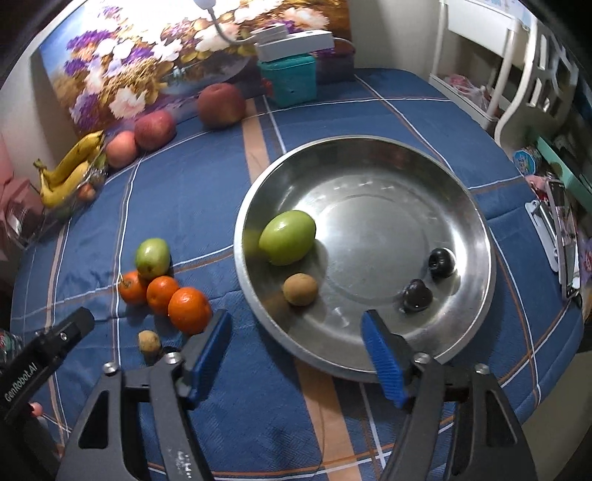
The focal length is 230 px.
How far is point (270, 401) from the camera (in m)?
0.152
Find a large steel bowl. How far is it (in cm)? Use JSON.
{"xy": [383, 202], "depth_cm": 21.6}
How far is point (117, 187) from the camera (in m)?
0.285
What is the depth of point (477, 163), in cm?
23.0
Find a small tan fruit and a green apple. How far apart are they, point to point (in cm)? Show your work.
Small tan fruit: pixel (300, 288), depth ≈ 16.9 cm
Green apple: pixel (152, 254), depth ≈ 18.0 cm
Difference in the image plane ≈ 13.7 cm
Depth difference = 18.0 − 16.9 = 1.1 cm
Straight-line distance = √(difference in the image plane² + depth difference²) = √(13.7² + 1.1²) = 13.7 cm
